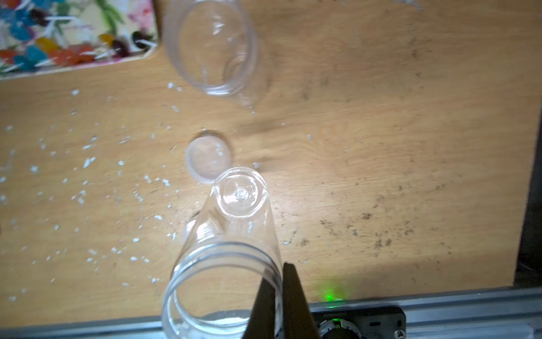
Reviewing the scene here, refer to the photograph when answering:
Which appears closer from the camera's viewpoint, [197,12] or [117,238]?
[197,12]

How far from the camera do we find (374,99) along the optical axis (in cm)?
22.2

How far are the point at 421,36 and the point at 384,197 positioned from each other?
176mm

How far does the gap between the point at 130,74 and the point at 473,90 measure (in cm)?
40.0

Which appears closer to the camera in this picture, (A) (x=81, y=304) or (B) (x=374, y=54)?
(B) (x=374, y=54)

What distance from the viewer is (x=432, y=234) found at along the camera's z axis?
0.844 ft

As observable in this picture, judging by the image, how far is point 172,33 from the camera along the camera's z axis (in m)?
0.213

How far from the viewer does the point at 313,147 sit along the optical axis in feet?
0.775

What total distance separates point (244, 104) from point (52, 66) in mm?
227

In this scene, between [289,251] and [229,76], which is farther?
[289,251]

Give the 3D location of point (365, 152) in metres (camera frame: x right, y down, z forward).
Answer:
(0.113, -0.017, 0.236)

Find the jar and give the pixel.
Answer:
(228, 231)

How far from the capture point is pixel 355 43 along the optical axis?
211mm

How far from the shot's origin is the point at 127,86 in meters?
0.226

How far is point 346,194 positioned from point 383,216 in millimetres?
59

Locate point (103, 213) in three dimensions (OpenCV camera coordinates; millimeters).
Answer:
(-238, 58, 262)

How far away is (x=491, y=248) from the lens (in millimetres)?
259

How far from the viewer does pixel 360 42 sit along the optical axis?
210mm
